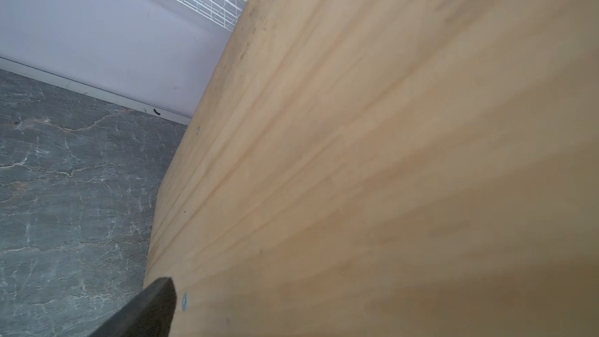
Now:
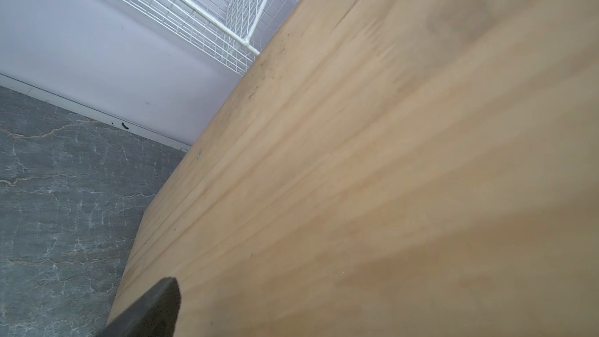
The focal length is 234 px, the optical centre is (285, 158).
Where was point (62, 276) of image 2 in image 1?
[124, 254]
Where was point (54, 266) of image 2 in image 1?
[116, 246]
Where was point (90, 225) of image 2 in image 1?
[140, 208]
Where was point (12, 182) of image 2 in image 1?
[70, 173]
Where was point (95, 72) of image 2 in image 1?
[125, 61]
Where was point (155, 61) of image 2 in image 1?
[181, 45]
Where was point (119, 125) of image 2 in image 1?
[152, 112]
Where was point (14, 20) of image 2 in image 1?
[47, 16]
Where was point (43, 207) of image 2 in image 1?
[99, 194]
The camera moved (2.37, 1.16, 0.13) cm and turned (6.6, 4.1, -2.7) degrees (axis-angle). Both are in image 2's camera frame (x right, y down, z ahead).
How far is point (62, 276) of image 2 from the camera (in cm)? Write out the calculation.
In image 1: (124, 254)
Lens distortion: small, but non-square pixels can throw off triangulation
Depth ≈ 27.6 cm
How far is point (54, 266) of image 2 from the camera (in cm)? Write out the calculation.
In image 1: (116, 246)
Lens distortion: small, but non-square pixels can throw off triangulation
Depth ≈ 27.6 cm
